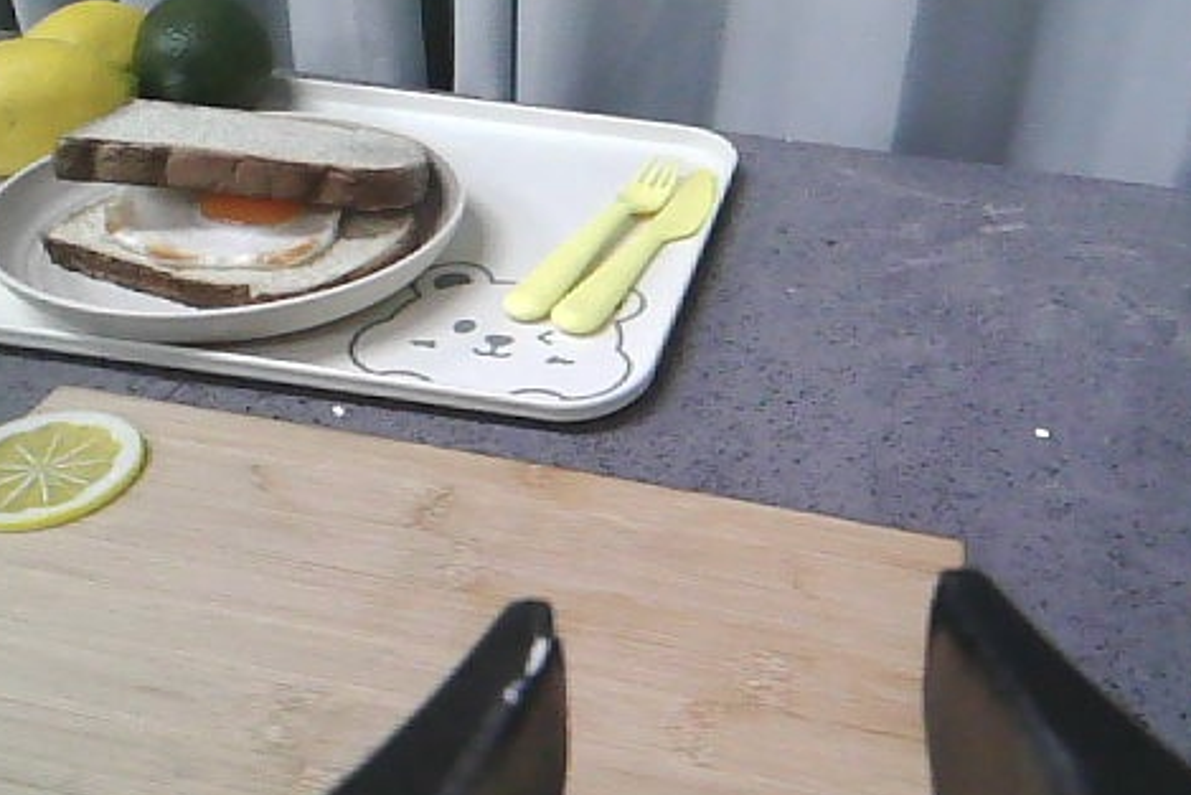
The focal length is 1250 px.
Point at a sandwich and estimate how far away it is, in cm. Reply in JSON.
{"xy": [227, 207], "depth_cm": 53.2}
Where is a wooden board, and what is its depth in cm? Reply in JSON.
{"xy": [166, 669], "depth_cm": 34.8}
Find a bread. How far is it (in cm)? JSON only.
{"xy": [156, 143], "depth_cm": 51.0}
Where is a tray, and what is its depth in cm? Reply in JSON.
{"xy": [443, 346], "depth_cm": 51.0}
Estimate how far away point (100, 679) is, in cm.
34.4
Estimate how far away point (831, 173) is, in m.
0.678
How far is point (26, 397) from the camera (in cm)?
47.2
